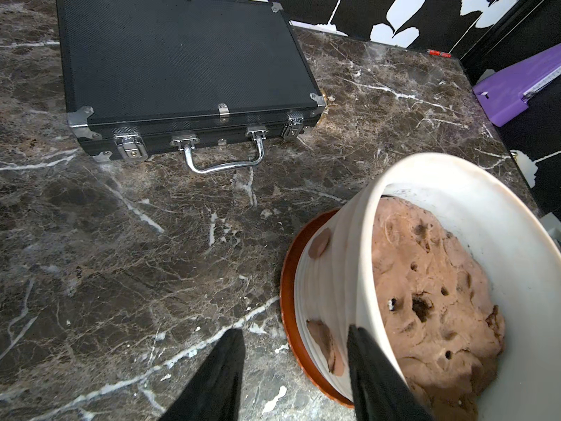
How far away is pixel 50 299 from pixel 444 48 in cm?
90.5

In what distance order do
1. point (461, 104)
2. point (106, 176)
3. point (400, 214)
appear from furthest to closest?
point (461, 104)
point (106, 176)
point (400, 214)

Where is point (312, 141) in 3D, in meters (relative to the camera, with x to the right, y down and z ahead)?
(0.054, -0.108, 0.387)

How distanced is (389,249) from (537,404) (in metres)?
0.144

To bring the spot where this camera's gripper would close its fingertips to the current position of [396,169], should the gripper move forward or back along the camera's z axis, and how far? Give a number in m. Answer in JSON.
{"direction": "forward", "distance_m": 0.073}

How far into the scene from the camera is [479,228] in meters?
0.220

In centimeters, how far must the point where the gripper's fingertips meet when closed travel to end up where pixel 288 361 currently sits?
20.4

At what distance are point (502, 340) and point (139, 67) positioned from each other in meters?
0.451

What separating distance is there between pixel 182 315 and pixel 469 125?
67.6 cm

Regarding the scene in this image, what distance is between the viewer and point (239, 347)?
9.1 cm

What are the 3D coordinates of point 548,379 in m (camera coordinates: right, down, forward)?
(0.202, 0.119, 0.167)

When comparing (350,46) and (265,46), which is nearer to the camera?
(265,46)

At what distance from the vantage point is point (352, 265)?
0.458 feet

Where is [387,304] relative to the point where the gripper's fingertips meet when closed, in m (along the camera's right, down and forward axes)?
(0.082, 0.024, 0.093)

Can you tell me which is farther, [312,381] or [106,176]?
[106,176]

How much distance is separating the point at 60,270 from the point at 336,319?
0.270 meters

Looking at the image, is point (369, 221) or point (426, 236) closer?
point (369, 221)

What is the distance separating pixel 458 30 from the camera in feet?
1.863

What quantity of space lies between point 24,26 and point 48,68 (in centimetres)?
7.3

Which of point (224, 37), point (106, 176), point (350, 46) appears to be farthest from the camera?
point (350, 46)

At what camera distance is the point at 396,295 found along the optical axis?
19.4cm

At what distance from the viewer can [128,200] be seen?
11.30 inches

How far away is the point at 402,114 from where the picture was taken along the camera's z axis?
18.58 inches

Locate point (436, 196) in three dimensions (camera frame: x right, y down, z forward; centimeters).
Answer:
(15.6, -1.3, 22.5)

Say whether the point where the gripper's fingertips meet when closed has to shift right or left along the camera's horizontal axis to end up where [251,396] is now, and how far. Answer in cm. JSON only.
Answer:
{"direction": "left", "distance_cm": 3.5}

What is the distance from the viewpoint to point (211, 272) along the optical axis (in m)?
0.282

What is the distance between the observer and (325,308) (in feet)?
0.566
